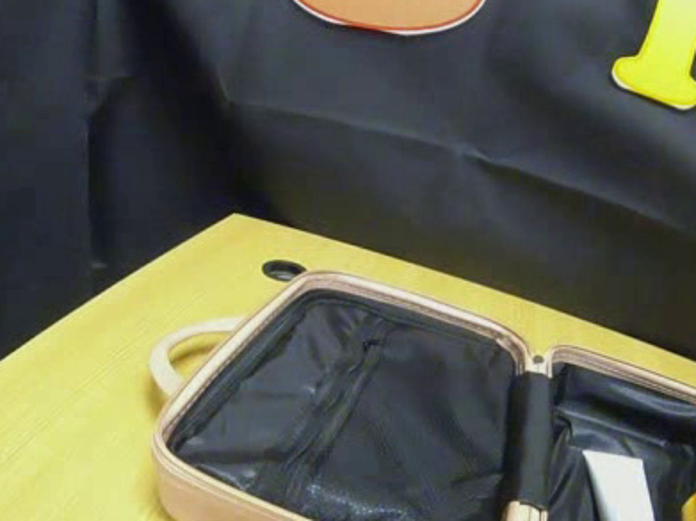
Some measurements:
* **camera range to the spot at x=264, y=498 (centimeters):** 26.9
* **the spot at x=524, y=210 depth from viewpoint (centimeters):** 69.5
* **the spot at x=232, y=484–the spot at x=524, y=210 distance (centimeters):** 54.8
